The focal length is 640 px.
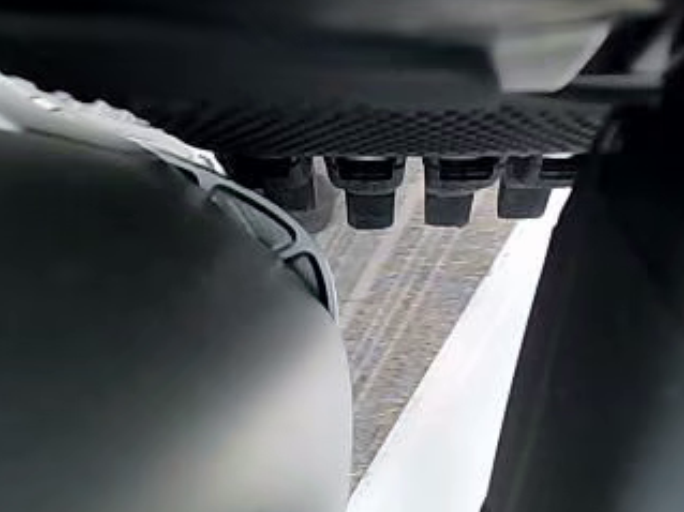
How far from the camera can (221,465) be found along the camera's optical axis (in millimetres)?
80

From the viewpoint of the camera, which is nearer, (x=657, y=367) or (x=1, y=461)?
(x=657, y=367)

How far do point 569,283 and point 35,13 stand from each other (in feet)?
0.179

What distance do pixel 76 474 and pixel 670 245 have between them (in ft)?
0.204

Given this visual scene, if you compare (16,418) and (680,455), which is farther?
(16,418)

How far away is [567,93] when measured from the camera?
63mm

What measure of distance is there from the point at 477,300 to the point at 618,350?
22.14 inches

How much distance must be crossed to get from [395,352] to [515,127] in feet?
1.904

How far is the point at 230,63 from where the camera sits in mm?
65

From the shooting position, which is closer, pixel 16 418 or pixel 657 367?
pixel 657 367

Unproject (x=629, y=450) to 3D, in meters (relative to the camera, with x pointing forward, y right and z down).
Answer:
(0.046, 0.022, 0.015)

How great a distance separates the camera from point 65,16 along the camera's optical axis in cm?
6.2

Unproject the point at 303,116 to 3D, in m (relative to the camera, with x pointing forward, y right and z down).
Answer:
(0.076, -0.004, -0.016)

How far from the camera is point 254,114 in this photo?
0.250 ft

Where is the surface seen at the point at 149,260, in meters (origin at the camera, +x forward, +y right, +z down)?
(0.093, -0.027, 0.001)

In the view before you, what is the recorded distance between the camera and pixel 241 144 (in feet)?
0.301

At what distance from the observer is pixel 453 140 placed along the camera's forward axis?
0.079m

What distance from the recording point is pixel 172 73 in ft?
0.227

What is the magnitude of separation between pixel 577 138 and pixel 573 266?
20 mm

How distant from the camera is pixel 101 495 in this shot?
69 millimetres

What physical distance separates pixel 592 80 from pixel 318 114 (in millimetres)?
30
